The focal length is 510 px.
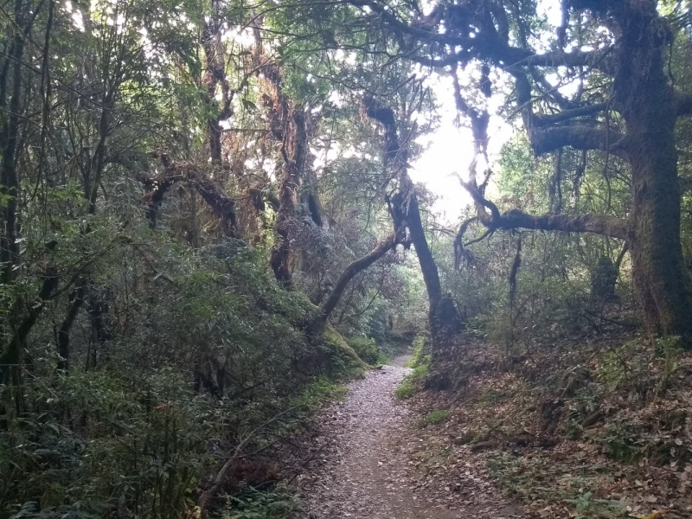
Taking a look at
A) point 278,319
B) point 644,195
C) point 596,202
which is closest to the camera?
point 644,195

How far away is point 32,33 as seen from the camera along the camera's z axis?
6.92 m

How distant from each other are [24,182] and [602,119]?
464 inches

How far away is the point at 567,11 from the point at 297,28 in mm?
5624

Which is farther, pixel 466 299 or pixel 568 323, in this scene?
pixel 466 299

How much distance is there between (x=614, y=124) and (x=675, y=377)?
242 inches

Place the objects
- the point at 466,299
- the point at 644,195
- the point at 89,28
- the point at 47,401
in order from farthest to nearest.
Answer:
the point at 466,299
the point at 644,195
the point at 89,28
the point at 47,401

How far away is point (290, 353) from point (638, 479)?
8139mm

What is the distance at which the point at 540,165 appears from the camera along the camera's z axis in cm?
1484

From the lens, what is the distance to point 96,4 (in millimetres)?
7352

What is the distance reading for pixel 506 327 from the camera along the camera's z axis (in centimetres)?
1228

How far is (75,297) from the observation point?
7.21 m

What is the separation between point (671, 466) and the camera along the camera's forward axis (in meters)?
5.62

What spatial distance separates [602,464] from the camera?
6285 millimetres

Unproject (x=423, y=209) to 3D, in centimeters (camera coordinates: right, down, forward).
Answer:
(264, -170, 1728)

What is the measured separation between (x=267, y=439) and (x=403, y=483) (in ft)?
8.07

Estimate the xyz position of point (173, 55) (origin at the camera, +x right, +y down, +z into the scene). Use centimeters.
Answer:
(-272, -321, 798)

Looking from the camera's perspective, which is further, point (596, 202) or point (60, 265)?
point (596, 202)

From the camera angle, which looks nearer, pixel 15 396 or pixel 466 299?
pixel 15 396

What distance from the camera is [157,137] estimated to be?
9094 mm

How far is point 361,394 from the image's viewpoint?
48.4 feet

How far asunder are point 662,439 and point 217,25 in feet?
35.5

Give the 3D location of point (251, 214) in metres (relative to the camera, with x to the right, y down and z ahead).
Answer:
(-2.94, -1.38, 15.70)
